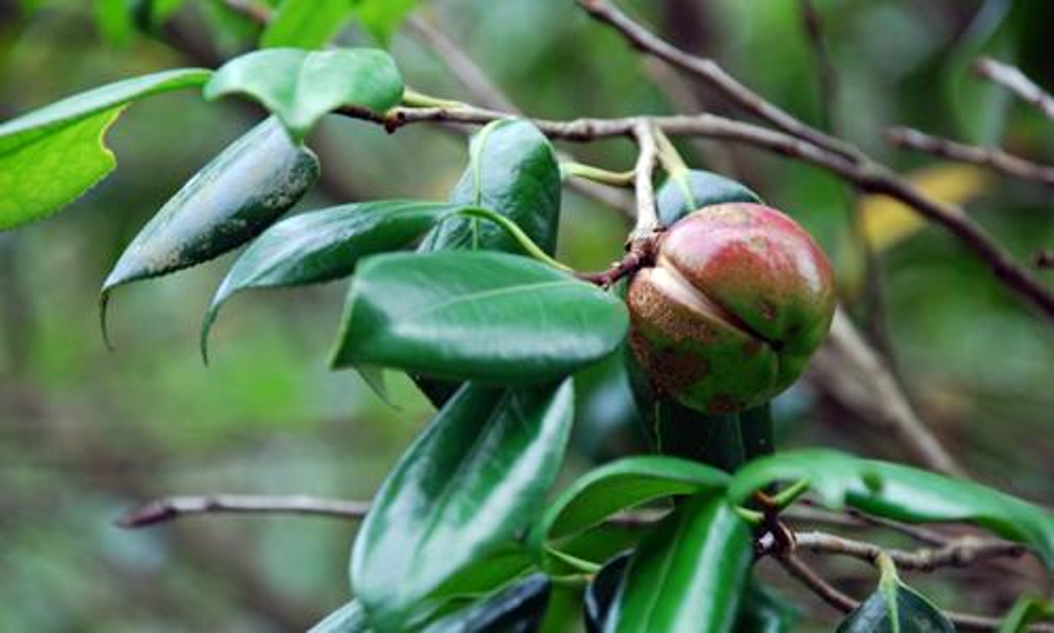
depth reading for the green leaf at pixel [475, 317] - 22 cm.
viewer distance to point [523, 446] - 23 cm.
less depth (point [703, 186] vs point [391, 351]) - Point [391, 351].
